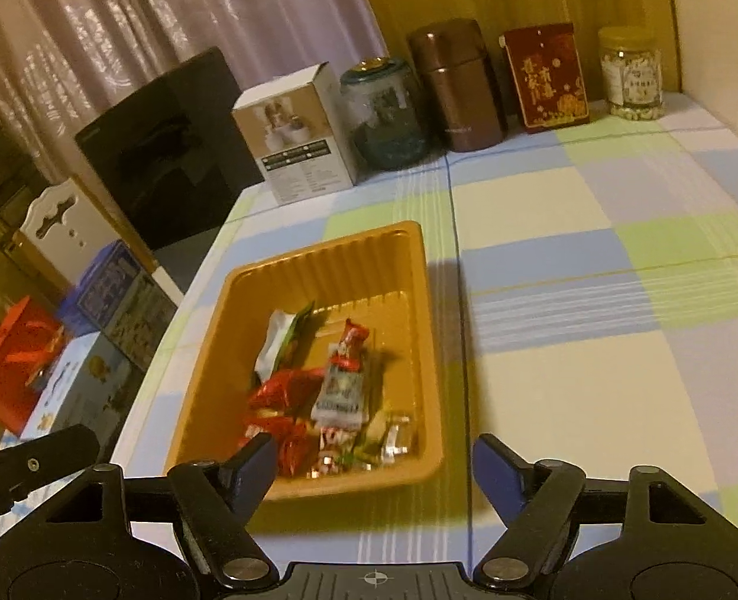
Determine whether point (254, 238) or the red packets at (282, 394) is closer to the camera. The red packets at (282, 394)
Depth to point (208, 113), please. 84.9 cm
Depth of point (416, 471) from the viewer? 23.6 cm
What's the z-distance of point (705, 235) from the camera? 35.5 cm
